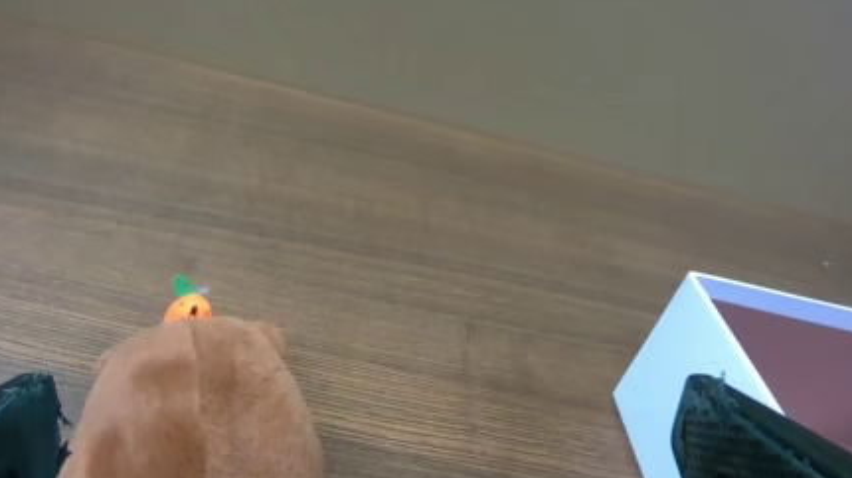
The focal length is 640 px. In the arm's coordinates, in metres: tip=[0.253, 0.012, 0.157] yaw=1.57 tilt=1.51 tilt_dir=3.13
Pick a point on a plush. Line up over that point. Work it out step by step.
Plush: at (202, 435)
Where the gripper would land: below the image
Offset right in the image ~ -0.028 m
Offset up in the image ~ 0.064 m
Image right, in the arm's axes = (cos(yaw), sin(yaw)) = (cos(1.57), sin(1.57)) = (0.001, 1.000)
Image up, in the arm's axes = (-sin(yaw), cos(yaw)) = (-1.000, 0.001)
Move = offset right * image right + offset up * image up = -0.028 * (0.001, 1.000) + 0.064 * (-1.000, 0.001) = (-0.064, -0.028) m
Target = tip + move = (0.253, 0.012) + (-0.064, -0.028) = (0.189, -0.016) m
Distance to move = sqrt((-0.064)**2 + (-0.028)**2) = 0.070 m
Lined up to begin with (within 0.02 m)? 0.070 >= 0.02, so no
